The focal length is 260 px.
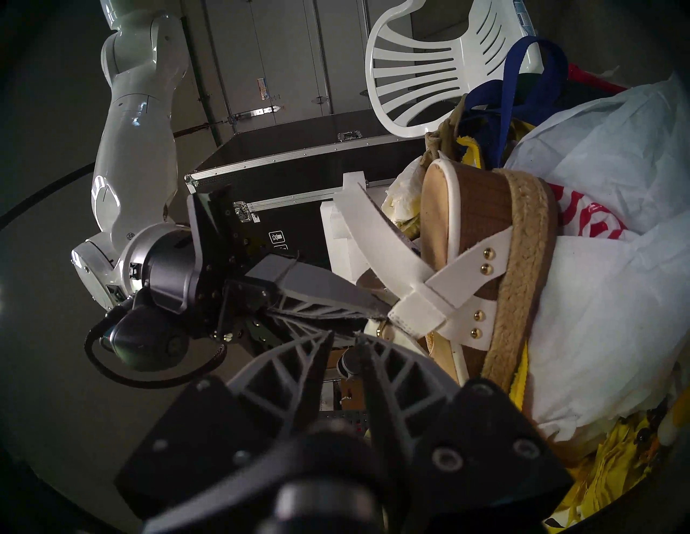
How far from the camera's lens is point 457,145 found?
25.9 cm

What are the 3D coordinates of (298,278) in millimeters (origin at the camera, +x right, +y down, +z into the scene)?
(-27, 9, 160)

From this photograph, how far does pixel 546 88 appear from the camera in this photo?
0.18 m

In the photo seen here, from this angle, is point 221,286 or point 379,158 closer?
point 221,286

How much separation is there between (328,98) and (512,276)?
311.1 centimetres

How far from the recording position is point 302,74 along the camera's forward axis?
249.8 centimetres

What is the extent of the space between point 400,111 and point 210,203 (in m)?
1.08

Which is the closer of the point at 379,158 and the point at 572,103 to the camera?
the point at 572,103

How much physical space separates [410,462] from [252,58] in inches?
129.23

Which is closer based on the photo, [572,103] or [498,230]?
[498,230]

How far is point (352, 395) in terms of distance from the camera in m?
2.22

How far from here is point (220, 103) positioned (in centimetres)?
258.8

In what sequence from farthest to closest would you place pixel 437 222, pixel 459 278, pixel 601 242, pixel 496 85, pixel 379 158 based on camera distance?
pixel 379 158 → pixel 496 85 → pixel 437 222 → pixel 459 278 → pixel 601 242

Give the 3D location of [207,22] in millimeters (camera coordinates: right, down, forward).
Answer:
(-1360, -2417, 2086)

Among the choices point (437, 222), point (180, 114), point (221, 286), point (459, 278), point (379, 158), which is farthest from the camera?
point (180, 114)

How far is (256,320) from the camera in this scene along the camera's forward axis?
0.18 m

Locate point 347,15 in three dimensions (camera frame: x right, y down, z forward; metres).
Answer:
(0.037, -2.431, 2.181)

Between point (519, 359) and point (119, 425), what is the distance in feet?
9.19

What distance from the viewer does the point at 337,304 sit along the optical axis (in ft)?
0.49

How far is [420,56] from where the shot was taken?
0.94m

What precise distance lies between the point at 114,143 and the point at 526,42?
36.5cm

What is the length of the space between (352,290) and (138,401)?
283.8 centimetres

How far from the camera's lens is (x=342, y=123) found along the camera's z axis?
1.40 m
